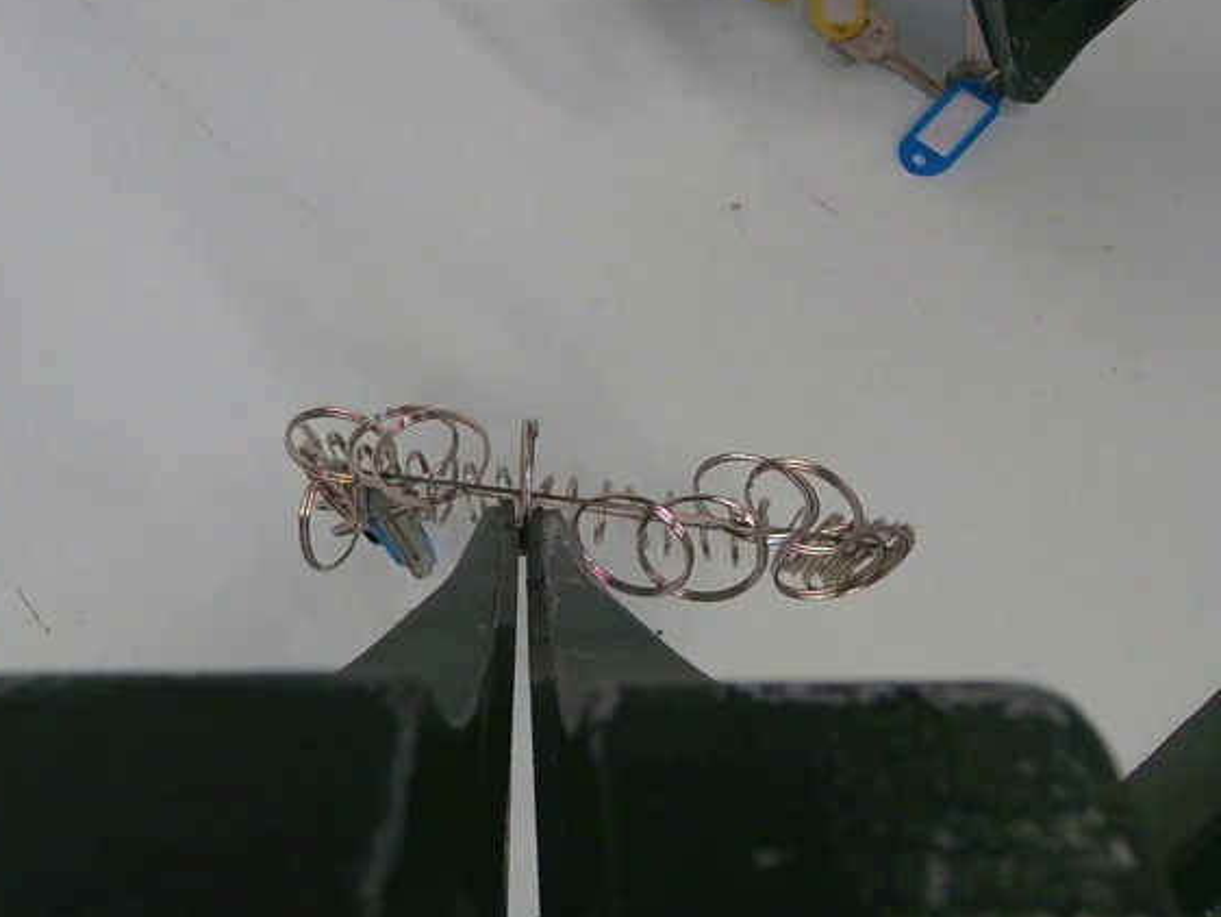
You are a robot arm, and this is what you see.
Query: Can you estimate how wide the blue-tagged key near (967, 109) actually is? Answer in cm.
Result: 2.2 cm
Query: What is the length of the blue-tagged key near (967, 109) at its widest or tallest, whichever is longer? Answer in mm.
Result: 50 mm
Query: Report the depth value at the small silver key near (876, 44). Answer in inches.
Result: 14.1 in
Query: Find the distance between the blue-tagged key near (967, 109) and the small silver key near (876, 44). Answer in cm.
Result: 4.7 cm
